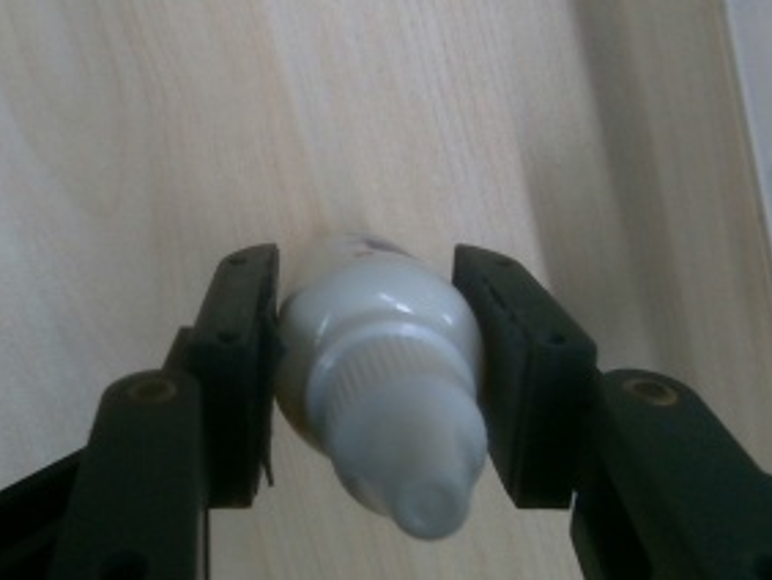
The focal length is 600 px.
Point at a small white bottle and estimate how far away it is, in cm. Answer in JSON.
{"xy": [379, 367], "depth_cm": 7.2}
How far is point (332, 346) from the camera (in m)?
0.077
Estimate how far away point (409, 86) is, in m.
0.137
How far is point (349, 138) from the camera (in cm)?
13.8
